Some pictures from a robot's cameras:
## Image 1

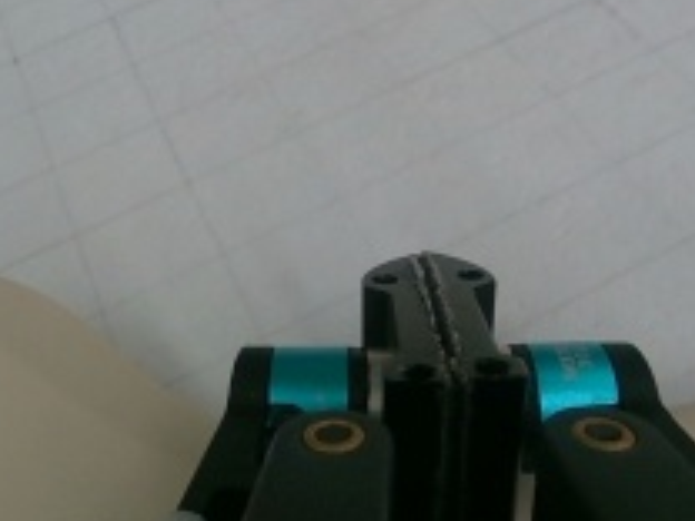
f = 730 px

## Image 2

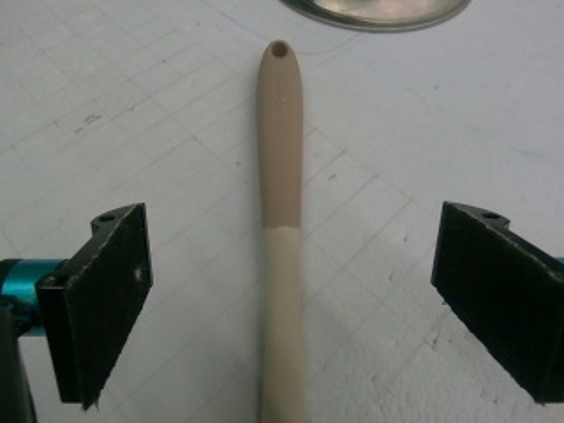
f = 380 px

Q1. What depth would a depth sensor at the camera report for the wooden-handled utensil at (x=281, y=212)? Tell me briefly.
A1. 16.1 cm, roughly.

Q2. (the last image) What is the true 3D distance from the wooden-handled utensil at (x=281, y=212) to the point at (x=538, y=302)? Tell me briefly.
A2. 10.3 cm or so.

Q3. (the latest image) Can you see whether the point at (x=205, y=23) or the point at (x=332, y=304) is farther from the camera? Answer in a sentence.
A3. The point at (x=205, y=23) is farther.

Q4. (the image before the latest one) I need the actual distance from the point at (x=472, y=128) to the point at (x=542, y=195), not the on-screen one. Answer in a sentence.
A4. It's about 2.0 cm.

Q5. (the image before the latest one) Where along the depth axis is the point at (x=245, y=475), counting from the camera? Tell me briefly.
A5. About 7.1 cm from the camera.

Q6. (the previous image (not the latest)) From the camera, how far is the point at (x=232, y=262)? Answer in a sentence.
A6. I'd say 13.3 cm.

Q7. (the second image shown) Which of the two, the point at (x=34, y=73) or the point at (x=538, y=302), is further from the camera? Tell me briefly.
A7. Looks like the point at (x=34, y=73).

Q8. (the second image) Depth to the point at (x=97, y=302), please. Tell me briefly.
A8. Somewhere near 7.0 cm.

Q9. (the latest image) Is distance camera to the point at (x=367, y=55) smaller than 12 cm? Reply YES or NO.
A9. NO.

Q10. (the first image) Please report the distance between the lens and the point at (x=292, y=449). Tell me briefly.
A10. Maybe 6.5 cm.

